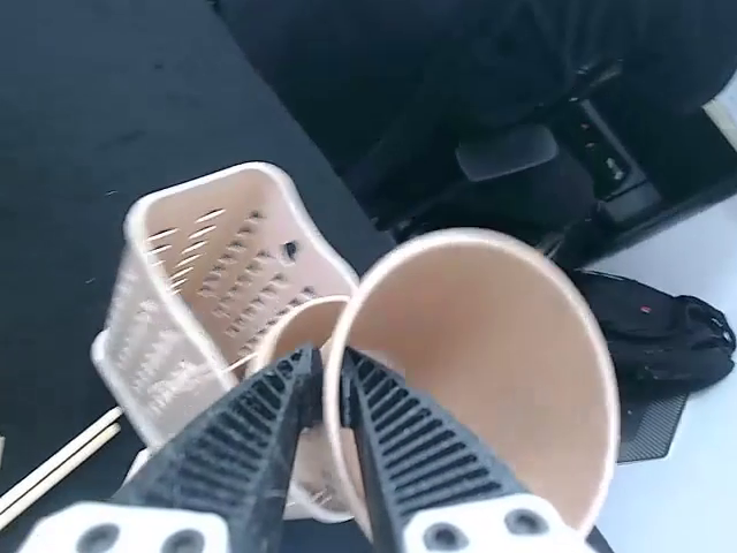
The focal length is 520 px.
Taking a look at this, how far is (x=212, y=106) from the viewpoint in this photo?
423 millimetres

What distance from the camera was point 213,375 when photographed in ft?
0.694

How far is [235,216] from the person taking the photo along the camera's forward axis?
279mm

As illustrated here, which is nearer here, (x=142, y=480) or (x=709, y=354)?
(x=142, y=480)

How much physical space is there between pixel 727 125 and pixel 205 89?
1.238 metres

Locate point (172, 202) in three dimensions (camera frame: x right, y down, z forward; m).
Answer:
(-0.084, -0.030, 0.233)

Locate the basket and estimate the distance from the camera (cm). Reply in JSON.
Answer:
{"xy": [184, 277], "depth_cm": 30.9}

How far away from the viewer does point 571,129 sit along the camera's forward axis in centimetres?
137.7

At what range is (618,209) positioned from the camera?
1.420 m

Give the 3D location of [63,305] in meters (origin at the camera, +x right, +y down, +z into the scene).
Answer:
(-0.179, 0.022, 0.316)

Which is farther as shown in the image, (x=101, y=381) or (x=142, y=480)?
(x=101, y=381)

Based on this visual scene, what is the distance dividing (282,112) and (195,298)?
199 mm

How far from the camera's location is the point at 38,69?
0.368 meters

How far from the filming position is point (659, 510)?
0.929m

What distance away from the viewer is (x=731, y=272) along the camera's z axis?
117.5 centimetres

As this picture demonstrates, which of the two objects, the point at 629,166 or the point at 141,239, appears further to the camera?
the point at 629,166

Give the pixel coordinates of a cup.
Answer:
[495,358]

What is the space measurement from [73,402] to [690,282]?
52.59 inches

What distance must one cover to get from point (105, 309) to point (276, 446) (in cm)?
26.9
